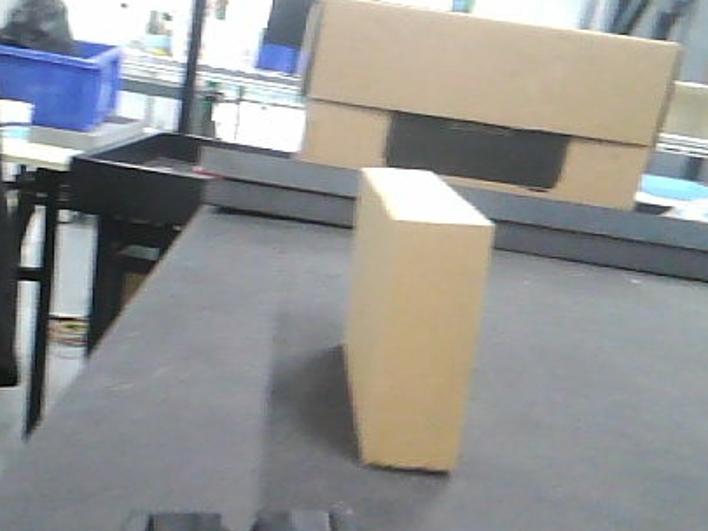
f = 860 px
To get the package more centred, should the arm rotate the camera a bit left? No.
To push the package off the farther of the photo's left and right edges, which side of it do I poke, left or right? Right.
